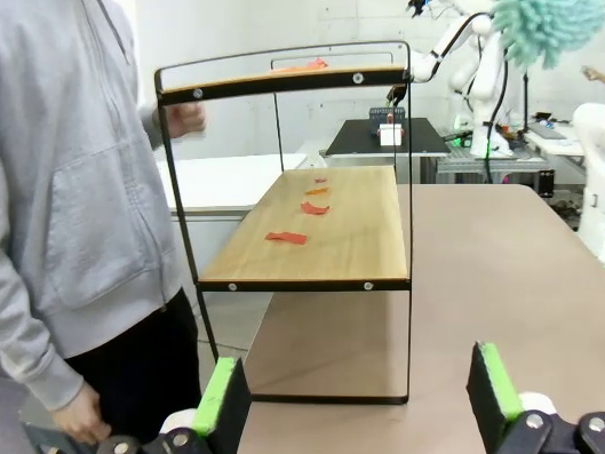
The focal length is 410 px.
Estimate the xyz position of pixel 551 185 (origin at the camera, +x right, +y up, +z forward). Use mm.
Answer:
(1301, 224, 1893)

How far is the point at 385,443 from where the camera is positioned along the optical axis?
0.37m

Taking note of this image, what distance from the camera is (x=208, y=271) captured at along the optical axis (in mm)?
405

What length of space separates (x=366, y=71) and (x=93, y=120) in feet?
1.16

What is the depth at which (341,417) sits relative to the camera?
40.9 centimetres

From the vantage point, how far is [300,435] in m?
0.39

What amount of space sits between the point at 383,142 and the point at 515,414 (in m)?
2.08

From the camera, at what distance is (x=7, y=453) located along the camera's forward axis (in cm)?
122.9

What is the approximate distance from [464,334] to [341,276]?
0.826 ft

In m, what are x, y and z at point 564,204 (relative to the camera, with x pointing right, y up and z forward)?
(2.251, 0.210, 3.078)

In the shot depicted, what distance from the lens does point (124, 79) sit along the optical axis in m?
0.54

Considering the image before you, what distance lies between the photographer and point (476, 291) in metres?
0.60

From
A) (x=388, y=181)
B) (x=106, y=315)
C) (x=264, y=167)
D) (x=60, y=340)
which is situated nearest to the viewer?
(x=60, y=340)

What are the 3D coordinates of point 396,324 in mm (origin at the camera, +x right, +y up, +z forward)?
(130, -135, 555)

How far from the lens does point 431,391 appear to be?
426 millimetres

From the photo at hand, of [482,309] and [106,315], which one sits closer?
[106,315]

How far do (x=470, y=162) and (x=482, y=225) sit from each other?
1.20m

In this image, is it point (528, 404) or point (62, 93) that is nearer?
point (528, 404)

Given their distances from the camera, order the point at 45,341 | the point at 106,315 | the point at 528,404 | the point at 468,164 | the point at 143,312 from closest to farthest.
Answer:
the point at 528,404, the point at 45,341, the point at 106,315, the point at 143,312, the point at 468,164

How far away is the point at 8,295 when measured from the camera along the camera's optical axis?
14.11 inches

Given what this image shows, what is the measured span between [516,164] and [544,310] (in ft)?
5.02

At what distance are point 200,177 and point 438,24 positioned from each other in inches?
108.85
